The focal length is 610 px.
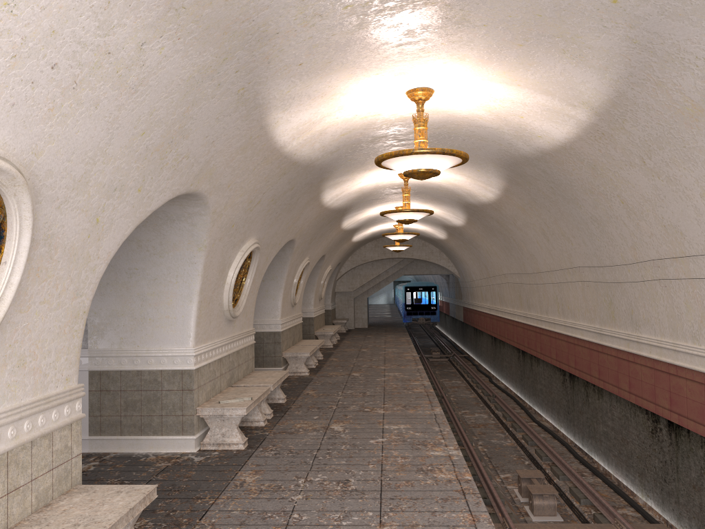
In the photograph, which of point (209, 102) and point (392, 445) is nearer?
point (209, 102)

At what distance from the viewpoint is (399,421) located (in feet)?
28.5

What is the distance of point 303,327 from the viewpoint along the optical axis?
19.3m

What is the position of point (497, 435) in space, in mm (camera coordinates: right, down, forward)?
(2930, 3458, 12342)

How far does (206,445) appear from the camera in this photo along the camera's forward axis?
7.33 meters

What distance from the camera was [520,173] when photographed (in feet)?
29.6

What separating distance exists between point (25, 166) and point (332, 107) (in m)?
3.70

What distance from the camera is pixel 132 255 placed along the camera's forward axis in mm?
7059

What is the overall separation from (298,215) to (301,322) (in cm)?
607

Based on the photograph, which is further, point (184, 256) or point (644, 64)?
point (184, 256)

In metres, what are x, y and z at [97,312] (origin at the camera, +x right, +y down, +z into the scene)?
(-3.07, 0.58, 7.34)

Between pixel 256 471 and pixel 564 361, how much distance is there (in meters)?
6.98

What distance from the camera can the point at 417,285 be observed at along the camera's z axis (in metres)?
36.4

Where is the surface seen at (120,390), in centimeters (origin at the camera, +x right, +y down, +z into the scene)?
(-277, 151, 731)

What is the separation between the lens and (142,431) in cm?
728

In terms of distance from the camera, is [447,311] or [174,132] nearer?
[174,132]

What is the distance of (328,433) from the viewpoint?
8020 mm

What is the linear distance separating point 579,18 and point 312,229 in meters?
8.98

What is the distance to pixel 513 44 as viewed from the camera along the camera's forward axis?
5.14 metres

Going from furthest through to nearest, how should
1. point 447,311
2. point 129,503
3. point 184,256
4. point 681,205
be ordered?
point 447,311, point 184,256, point 681,205, point 129,503

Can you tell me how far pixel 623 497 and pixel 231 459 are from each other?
527cm

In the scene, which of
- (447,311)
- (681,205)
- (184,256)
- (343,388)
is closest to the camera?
(681,205)

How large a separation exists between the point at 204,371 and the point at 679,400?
18.4 feet
